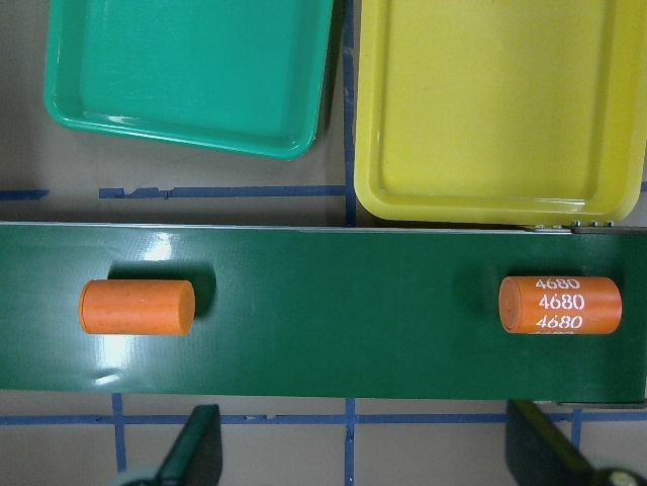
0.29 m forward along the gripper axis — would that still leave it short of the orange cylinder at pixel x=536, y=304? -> no
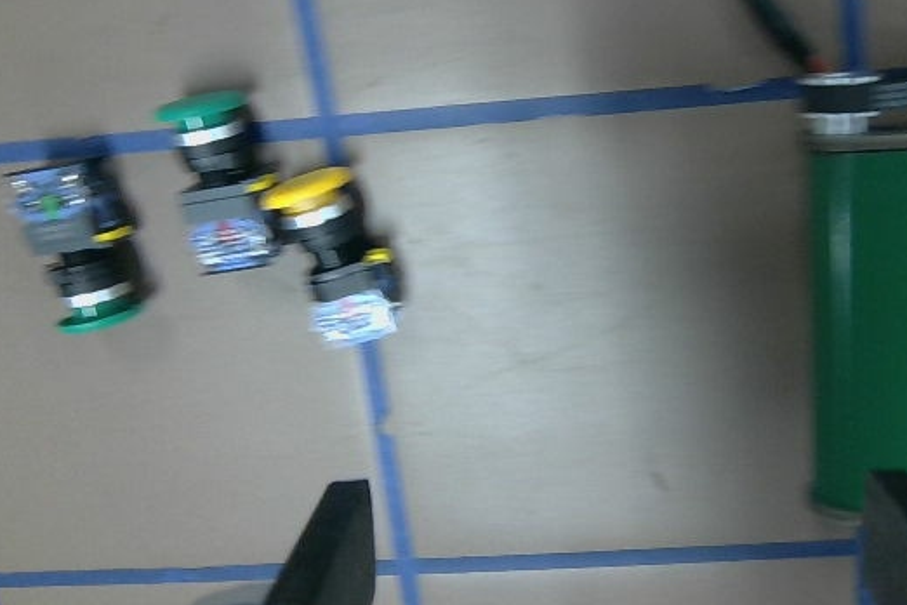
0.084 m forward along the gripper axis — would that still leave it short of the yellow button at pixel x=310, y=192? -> yes
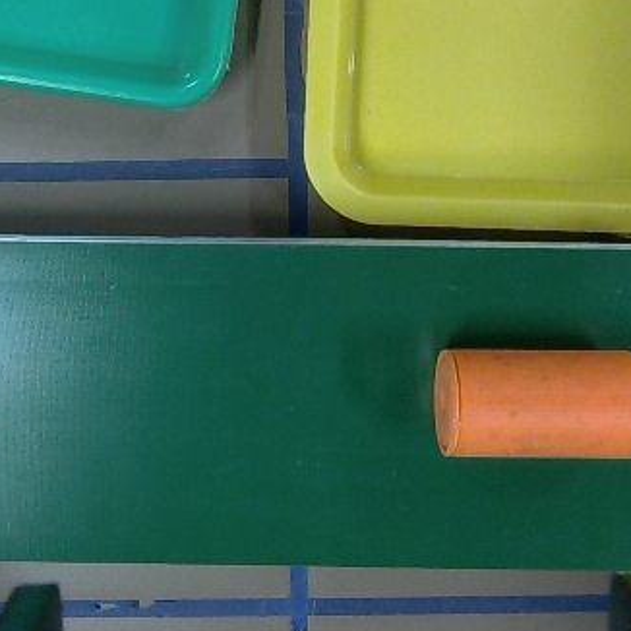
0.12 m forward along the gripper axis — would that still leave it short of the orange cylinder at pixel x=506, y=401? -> yes
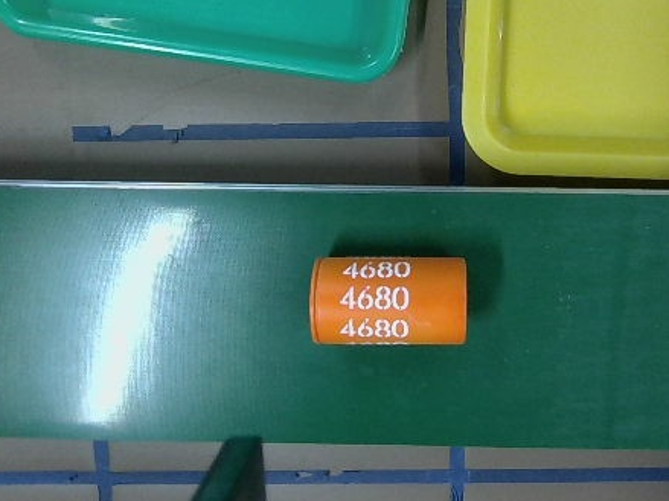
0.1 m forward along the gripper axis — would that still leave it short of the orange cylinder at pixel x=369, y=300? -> yes
